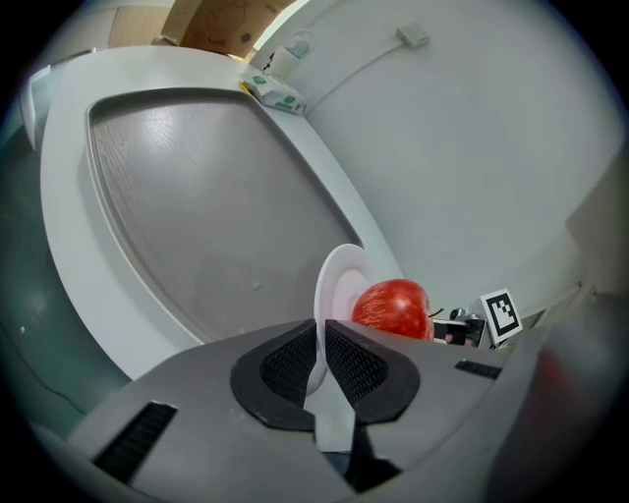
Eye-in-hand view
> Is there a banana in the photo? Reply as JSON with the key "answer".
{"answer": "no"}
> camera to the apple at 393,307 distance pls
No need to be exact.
0.11 m
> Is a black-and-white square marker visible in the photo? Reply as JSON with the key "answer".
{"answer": "yes"}
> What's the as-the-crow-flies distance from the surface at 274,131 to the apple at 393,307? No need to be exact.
0.30 m
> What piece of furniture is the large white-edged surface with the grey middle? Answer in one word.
Table
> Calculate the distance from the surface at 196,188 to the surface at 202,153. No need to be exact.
0.05 m
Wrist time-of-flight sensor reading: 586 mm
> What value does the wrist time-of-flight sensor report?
The wrist time-of-flight sensor reports 586 mm.
